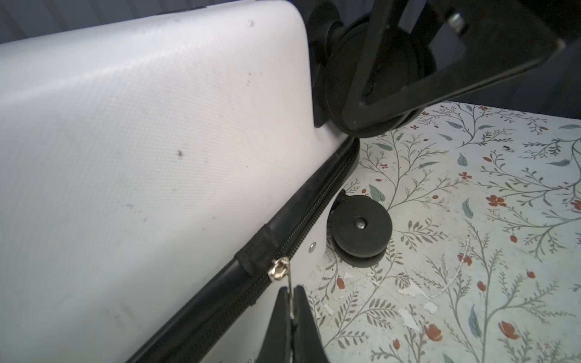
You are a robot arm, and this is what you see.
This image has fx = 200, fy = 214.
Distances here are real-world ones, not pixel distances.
**Question:** I want to know how far pixel (115,254) is from pixel (71,310).
**Answer:** 1.8 centimetres.

**Question:** How much distance separates the camera from pixel (71,310)?
A) 13.9 centimetres B) 6.4 centimetres
**Answer:** B

**Question:** Work out whether pixel (397,17) or pixel (486,14) is the more distant one.
A) pixel (397,17) B) pixel (486,14)
**Answer:** A

